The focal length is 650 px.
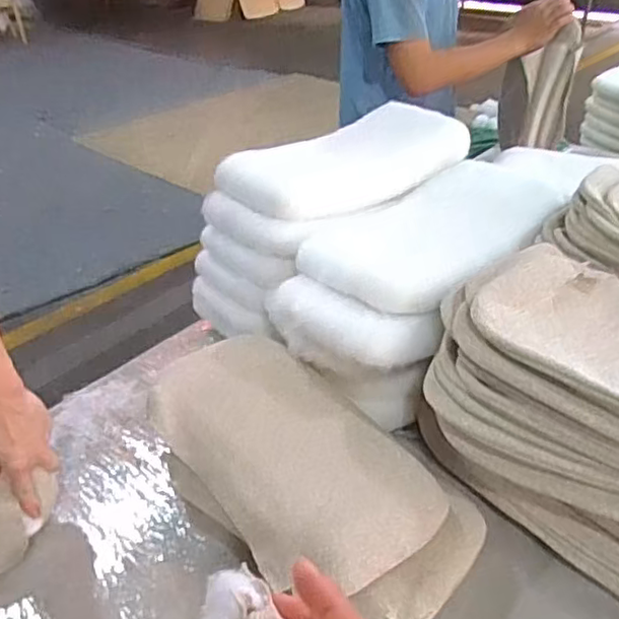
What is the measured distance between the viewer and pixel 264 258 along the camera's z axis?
3.410 ft

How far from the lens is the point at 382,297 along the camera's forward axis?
35.43 inches

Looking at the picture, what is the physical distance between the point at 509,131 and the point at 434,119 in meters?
0.50

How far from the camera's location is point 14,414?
31.46 inches

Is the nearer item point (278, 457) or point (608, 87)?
point (278, 457)

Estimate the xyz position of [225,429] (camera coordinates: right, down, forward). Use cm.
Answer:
(-11.2, 16.1, 86.5)

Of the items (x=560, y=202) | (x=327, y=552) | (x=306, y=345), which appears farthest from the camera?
(x=560, y=202)

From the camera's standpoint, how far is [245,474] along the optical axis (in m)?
0.81

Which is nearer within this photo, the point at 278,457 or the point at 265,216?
the point at 278,457

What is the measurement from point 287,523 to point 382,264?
1.297 ft

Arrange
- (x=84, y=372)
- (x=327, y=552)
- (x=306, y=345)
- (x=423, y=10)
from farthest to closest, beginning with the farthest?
(x=84, y=372)
(x=423, y=10)
(x=306, y=345)
(x=327, y=552)

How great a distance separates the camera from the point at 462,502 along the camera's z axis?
80.6cm

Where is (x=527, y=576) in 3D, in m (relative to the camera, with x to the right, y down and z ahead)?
(0.264, 0.324, 0.782)

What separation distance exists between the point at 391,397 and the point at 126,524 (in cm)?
42.7

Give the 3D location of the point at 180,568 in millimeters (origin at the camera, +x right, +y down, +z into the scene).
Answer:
(-167, 335, 835)

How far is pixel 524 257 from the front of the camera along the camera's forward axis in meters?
0.87

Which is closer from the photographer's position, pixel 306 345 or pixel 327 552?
pixel 327 552

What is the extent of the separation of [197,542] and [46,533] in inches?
8.26

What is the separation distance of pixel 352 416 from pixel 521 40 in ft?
3.40

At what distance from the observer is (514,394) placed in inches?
28.90

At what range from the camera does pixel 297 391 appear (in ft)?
3.02

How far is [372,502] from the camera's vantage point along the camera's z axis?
749 mm

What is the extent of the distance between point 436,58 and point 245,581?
1.31 meters
